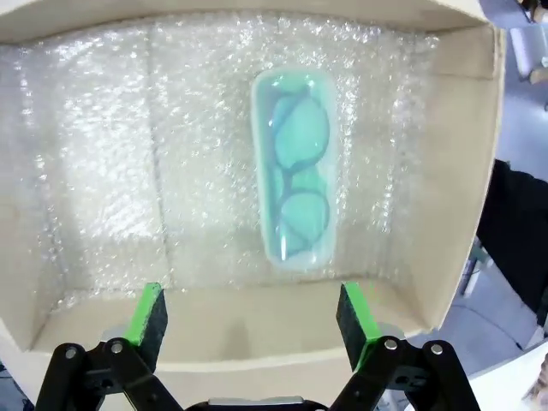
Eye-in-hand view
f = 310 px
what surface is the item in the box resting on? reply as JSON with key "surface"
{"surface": "bubble wrap"}
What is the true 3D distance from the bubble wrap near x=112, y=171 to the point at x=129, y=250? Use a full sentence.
The segment joining the bubble wrap near x=112, y=171 and the point at x=129, y=250 has a length of 0.075 m.
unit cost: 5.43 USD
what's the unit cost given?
5.43 USD
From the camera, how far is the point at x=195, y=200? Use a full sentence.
The point at x=195, y=200 has a depth from the camera of 0.254 m.
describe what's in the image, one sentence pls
A gripper with green-tipped fingers is positioned over an open cardboard box lined with bubble wrap, with a translucent teal case holding a pair of glasses inside.
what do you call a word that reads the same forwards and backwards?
It's called a palindrome.
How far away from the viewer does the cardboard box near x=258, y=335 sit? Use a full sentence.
The distance between the lens and the cardboard box near x=258, y=335 is 0.240 m.
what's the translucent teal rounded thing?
It's a glasses case with a pair of glasses visible inside.
